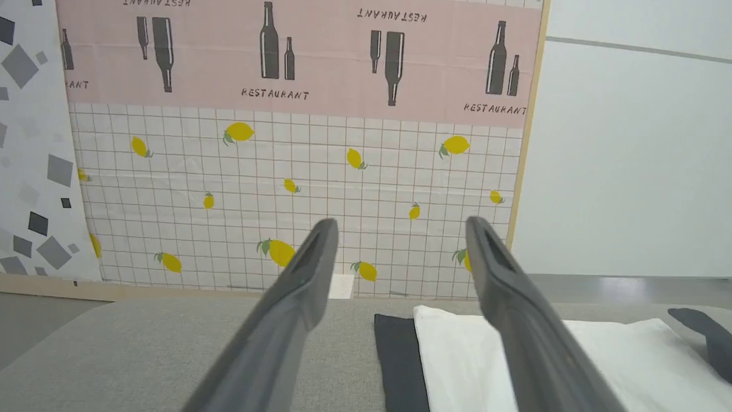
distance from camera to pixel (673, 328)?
17.2 in
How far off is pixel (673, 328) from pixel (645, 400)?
8.0 in
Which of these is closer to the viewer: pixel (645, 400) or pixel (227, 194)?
pixel (645, 400)
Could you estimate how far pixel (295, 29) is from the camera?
33.1 in
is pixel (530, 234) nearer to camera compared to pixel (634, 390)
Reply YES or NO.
NO
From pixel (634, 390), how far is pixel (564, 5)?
41.8 in
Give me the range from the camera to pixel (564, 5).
37.0 in
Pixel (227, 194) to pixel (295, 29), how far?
19.2 in
